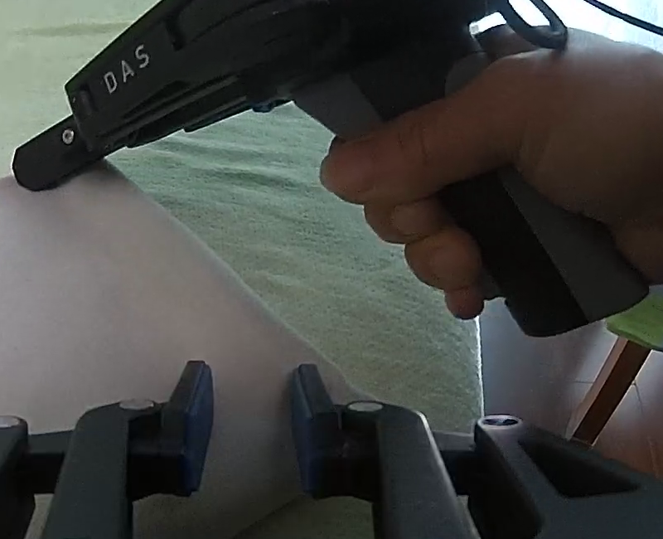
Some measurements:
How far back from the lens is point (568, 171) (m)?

0.151

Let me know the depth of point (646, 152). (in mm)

142

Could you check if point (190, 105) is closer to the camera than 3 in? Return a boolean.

false

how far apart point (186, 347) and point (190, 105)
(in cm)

7.2

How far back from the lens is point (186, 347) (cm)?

16.4

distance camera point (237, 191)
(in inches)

9.7

